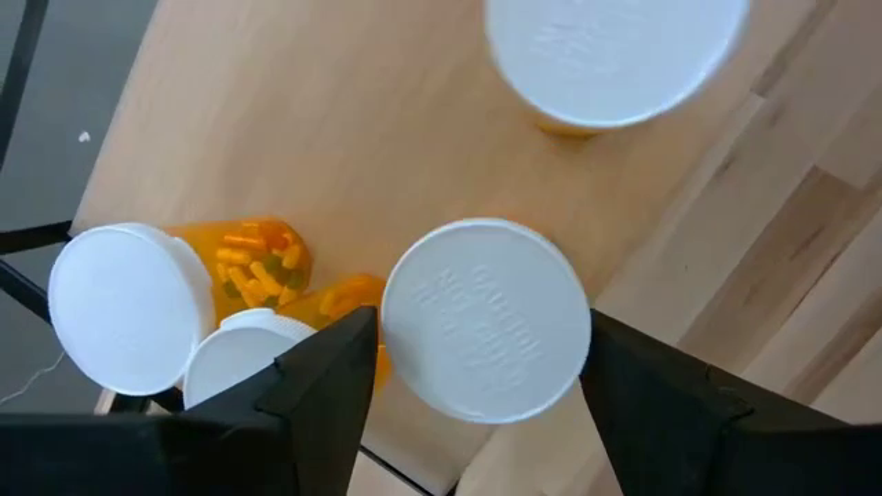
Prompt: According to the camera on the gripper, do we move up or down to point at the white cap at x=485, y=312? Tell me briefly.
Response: Head up to aim at the white cap at x=485, y=312.

